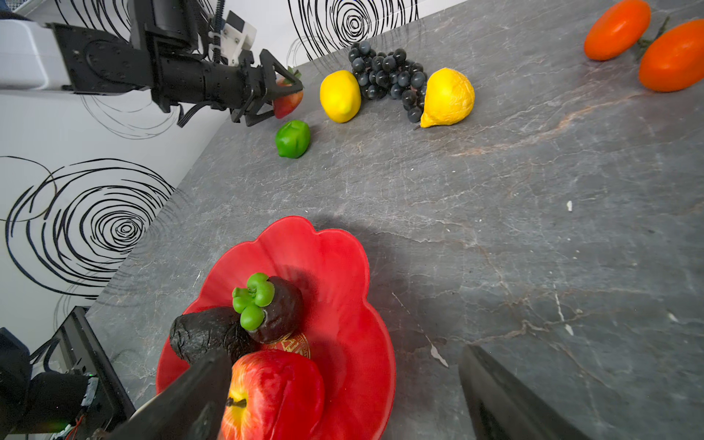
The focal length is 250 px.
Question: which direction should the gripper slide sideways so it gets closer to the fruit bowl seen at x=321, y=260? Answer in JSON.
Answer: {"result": "left"}

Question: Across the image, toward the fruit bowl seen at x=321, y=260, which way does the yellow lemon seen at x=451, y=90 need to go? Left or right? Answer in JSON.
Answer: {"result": "left"}

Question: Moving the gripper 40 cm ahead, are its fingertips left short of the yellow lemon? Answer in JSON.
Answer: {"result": false}

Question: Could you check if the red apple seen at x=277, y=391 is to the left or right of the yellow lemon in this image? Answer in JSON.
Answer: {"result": "left"}

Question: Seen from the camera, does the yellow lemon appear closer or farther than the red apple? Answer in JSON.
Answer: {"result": "farther"}

